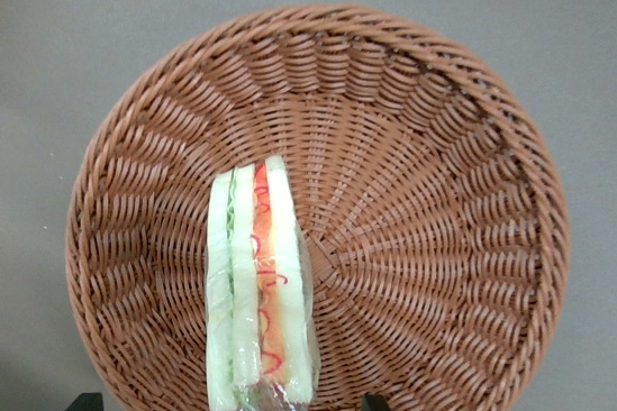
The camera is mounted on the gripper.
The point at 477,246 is 2 centimetres above the tabletop.
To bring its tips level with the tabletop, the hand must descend 16 centimetres.
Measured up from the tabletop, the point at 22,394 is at 0 centimetres.
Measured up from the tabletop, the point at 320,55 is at 4 centimetres.
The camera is 31 centimetres above the tabletop.
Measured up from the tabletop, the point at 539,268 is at 6 centimetres.
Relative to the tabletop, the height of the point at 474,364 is 4 centimetres.
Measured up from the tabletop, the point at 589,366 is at 0 centimetres.
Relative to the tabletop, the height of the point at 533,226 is 5 centimetres.
